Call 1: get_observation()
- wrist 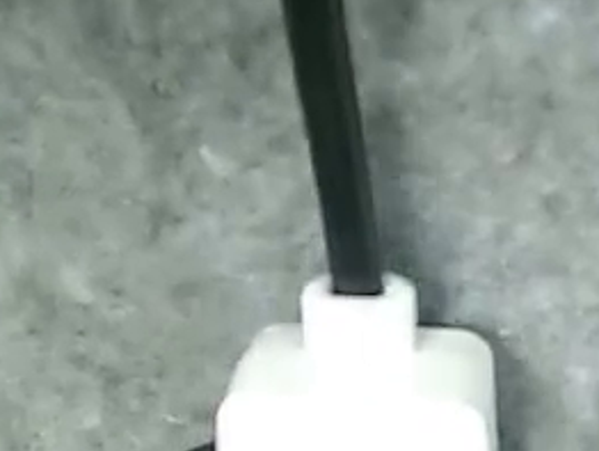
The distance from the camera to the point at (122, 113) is 0.122 meters.
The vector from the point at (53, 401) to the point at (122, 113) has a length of 0.042 meters.
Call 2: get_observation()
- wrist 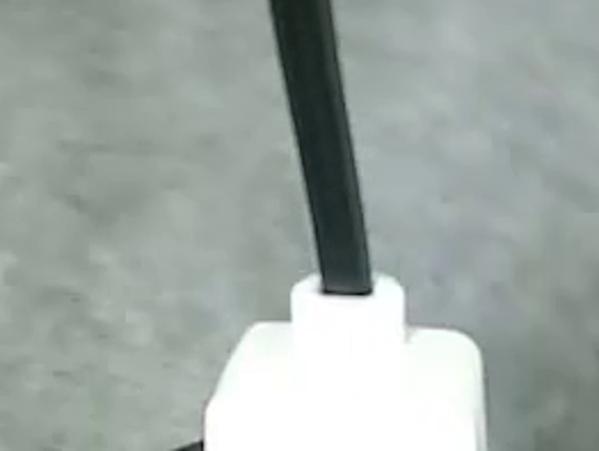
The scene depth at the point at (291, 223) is 0.245 meters.
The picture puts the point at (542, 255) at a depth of 0.248 meters.
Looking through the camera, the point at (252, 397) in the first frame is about 0.115 meters away.
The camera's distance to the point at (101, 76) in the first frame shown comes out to 0.120 meters.
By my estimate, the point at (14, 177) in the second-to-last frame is 0.126 meters from the camera.
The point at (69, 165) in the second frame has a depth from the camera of 0.235 meters.
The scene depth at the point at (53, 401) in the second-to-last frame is 0.139 meters.
